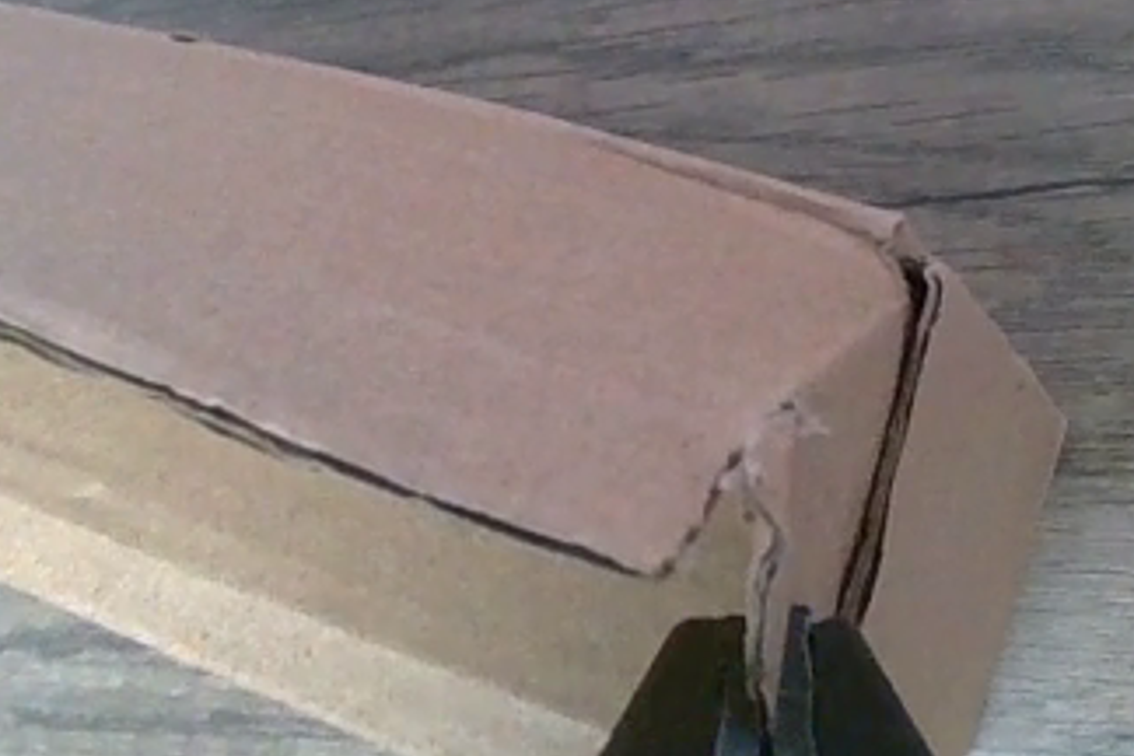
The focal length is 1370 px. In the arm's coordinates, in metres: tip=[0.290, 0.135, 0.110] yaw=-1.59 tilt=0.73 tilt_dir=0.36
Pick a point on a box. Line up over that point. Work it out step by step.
Box: pixel (369, 393)
Where the gripper would land: (989, 620)
Offset right in the image ≈ -0.022 m
Offset up in the image ≈ 0.021 m
Image right, in the arm's axes = (cos(yaw), sin(yaw)) = (cos(-1.59), sin(-1.59)) = (-0.019, -1.000)
Image up, in the arm's axes = (-sin(yaw), cos(yaw)) = (1.000, -0.019)
Move = offset right × image right + offset up × image up = -0.022 × (-0.019, -1.000) + 0.021 × (1.000, -0.019) = (0.021, 0.022) m
Goal = tip + move = (0.290, 0.135) + (0.021, 0.022) = (0.311, 0.157) m
Distance to move = √(0.021² + 0.022²) = 0.030 m
Lined up already (within 0.02 m)? 0.030 ≥ 0.02, so no
